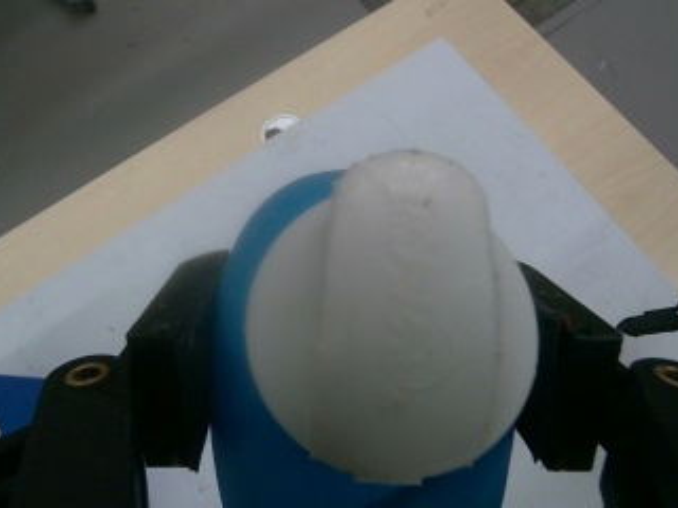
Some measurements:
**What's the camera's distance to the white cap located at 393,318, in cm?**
5.9 centimetres

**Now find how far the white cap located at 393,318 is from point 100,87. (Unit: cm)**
154.2 centimetres

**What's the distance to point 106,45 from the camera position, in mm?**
1363 millimetres

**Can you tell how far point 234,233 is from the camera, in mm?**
505 millimetres

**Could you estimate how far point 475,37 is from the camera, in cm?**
60.8 centimetres

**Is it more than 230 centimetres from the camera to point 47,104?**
No

